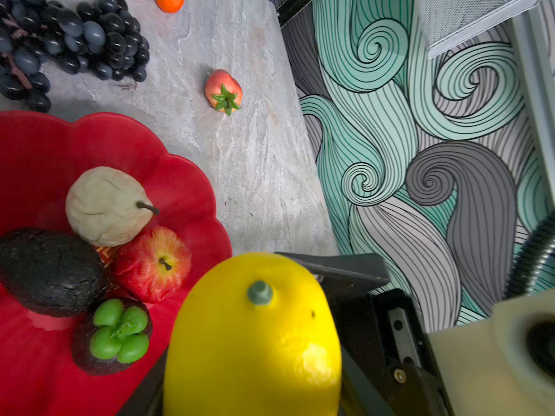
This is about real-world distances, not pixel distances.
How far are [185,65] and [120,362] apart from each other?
37.2 cm

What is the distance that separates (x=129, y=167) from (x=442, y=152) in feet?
2.04

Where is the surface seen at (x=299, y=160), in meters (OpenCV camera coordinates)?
(0.050, -0.107, 0.576)

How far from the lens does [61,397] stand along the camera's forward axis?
0.510 ft

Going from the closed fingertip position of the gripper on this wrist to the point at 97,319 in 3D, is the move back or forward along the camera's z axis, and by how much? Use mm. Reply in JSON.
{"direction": "forward", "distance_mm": 75}

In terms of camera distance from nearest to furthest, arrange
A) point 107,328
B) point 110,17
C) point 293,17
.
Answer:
point 107,328 → point 110,17 → point 293,17

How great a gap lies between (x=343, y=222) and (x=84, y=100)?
0.64 m

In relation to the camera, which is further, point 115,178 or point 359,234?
point 359,234

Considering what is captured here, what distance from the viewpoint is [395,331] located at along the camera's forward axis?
159 millimetres

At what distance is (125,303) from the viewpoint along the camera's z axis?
18.9 centimetres

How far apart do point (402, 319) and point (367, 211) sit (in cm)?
54.0

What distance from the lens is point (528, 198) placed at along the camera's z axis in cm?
51.3

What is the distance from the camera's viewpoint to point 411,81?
571 mm

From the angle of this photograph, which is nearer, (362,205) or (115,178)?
(115,178)

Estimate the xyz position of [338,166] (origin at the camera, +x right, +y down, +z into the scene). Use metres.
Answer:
(0.168, -0.110, 0.687)

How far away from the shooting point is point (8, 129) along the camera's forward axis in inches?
5.98

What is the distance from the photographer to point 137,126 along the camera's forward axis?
225 mm

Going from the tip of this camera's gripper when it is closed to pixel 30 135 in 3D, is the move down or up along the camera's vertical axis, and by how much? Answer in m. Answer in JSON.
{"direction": "up", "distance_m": 0.106}

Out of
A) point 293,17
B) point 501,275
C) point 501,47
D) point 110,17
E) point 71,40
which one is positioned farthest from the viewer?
point 293,17

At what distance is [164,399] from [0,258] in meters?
0.19

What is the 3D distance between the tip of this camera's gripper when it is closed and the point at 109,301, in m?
0.16

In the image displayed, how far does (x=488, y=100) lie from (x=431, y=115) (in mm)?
88

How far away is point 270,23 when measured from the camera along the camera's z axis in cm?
59.6

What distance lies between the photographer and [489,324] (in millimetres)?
125

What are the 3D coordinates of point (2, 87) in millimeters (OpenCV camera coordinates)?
(-238, -99, 178)

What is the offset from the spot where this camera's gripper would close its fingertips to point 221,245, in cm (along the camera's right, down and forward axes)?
(-6.1, -0.7, 19.2)

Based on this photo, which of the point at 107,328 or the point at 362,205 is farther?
the point at 362,205
